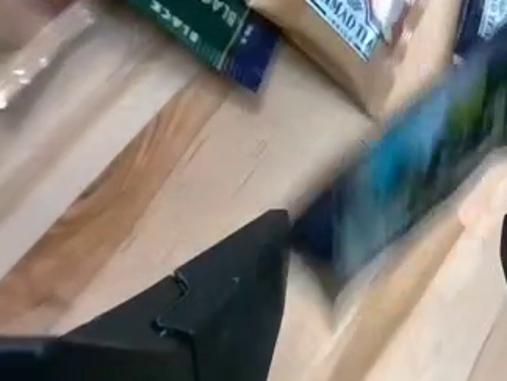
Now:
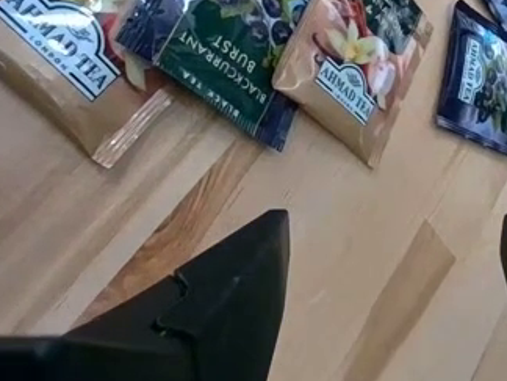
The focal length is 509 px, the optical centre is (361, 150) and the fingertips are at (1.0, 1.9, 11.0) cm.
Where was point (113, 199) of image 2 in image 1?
[11, 155]
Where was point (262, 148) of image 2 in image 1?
[230, 87]
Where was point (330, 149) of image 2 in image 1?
[321, 92]
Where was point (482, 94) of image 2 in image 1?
[505, 31]
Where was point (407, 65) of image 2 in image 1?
out of view
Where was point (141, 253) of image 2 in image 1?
[58, 228]
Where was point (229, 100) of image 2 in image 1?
[184, 18]
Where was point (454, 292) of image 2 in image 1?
[459, 268]
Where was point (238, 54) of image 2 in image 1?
out of view
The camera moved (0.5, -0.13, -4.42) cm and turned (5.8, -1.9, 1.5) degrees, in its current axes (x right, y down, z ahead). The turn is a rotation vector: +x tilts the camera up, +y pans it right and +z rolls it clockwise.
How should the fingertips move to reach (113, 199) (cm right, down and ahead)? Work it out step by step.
In image 1: (11, 155)
Lens distortion: small
Without the rotation = (11, 155) rotated by (-5.8, 1.9, -1.5) degrees = (34, 215)
Shift in x = 34 − 113 = -79 px
Pixels from centre = 34 − 361 = -327 px
Depth = (focal length × move right − pixels from centre × move ahead) / shift = (509 × 0.5 − (-327) × (-4.42)) / (-79) = (254.5 − 1445.34) / (-79) = -1190.84 / (-79) = 15.1 cm
Right of the camera = (x − centre x) × depth / focal length = (113 − 361) × 15.1 / 509 = -7.4 cm
Down from the camera = (y − centre y) × depth / focal length = (199 − 150) × 15.1 / 509 = 1.5 cm
From the fingertips = (right, down, depth) − fingertips = (-7.4, 1.5, 15.1) − (1.0, 1.9, 11.0) = (-8.4, -0.4, 4.1) cm
Would closing now pinch that exact spot? no
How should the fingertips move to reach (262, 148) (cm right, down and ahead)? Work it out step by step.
In image 1: (230, 87)
Lens distortion: small
Without the rotation = (230, 87) rotated by (-5.8, 1.9, -1.5) degrees = (248, 142)
Shift in x = 248 − 262 = -14 px
Pixels from centre = 248 − 361 = -113 px
Depth = (focal length × move right − pixels from centre × move ahead) / shift = (509 × 0.5 − (-113) × (-4.42)) / (-14) = (254.5 − 499.46) / (-14) = -244.96 / (-14) = 17.5 cm
Right of the camera = (x − centre x) × depth / focal length = (262 − 361) × 17.5 / 509 = -3.4 cm
Down from the camera = (y − centre y) × depth / focal length = (148 − 150) × 17.5 / 509 = -0.1 cm
From the fingertips = (right, down, depth) − fingertips = (-3.4, -0.1, 17.5) − (1.0, 1.9, 11.0) = (-4.4, -2.0, 6.5) cm
Would closing now pinch that exact spot? no
